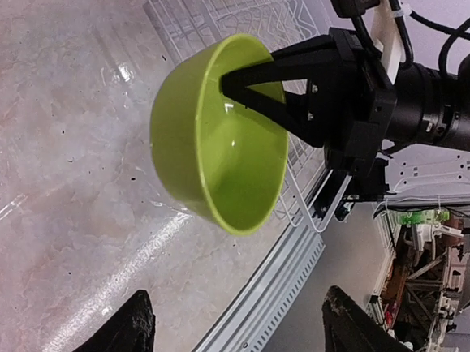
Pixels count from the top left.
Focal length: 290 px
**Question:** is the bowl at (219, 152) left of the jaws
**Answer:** Yes

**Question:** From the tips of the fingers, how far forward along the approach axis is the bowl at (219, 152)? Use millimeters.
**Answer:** 139 mm

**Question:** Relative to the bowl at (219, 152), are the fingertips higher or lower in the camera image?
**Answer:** Lower

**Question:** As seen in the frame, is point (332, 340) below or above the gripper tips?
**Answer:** Below

